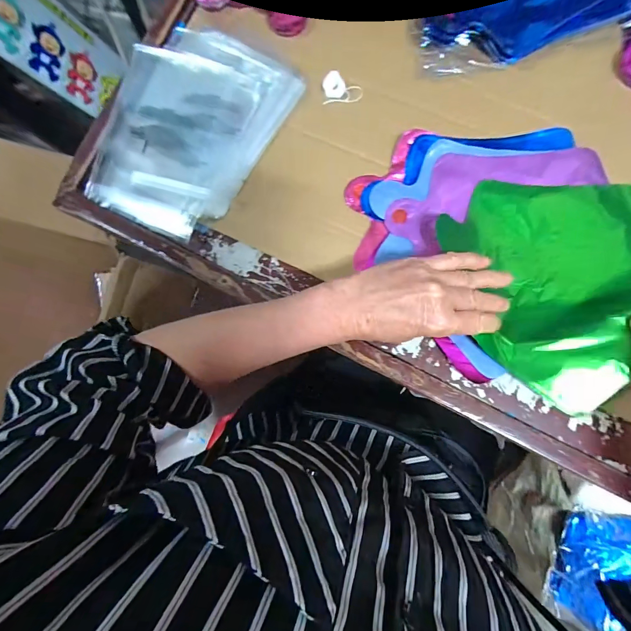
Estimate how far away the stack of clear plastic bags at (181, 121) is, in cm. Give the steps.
Endpoints: (234, 38), (142, 225)
Real size ≈ 23.2 cm
Size in the image = √((234 - 142)² + (225 - 38)²) = 208 px
Focal length ≈ 350 px
Distance = focal length · real size / size in the image = 350 · 23.2 / 208 = 39.0 cm
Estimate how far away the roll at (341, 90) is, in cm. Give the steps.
Endpoints: (321, 88), (361, 88)
Real size ≈ 4.3 cm
Size in the image = 361 - 321 = 40 px
Distance = focal length · real size / size in the image = 350 · 4.3 / 40 = 37.6 cm
